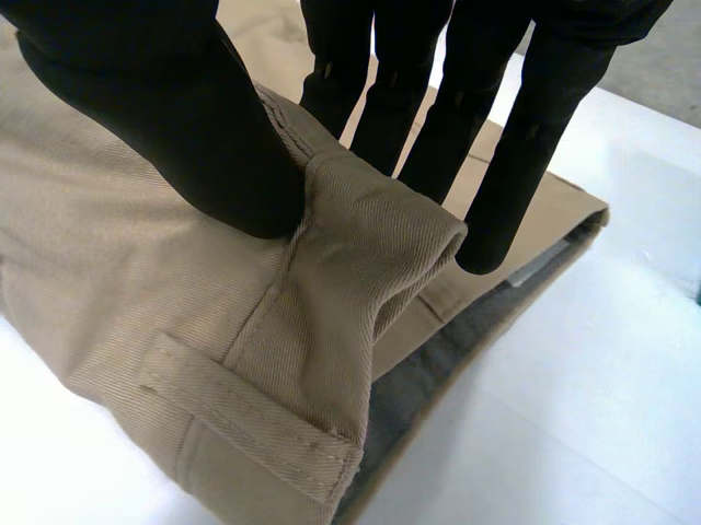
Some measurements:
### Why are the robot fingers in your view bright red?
The fingers aren't red; they are black.

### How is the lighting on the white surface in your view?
It is bright, with parts of the white surface looking washed out.

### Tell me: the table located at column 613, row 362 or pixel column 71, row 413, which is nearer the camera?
Pixel column 71, row 413.

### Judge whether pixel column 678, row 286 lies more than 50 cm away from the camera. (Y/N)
N.

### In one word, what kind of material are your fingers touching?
Fabric

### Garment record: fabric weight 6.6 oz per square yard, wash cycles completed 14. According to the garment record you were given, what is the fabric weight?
The fabric weight is 6.6 oz per square yard.

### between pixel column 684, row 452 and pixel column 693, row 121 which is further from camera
Pixel column 693, row 121.

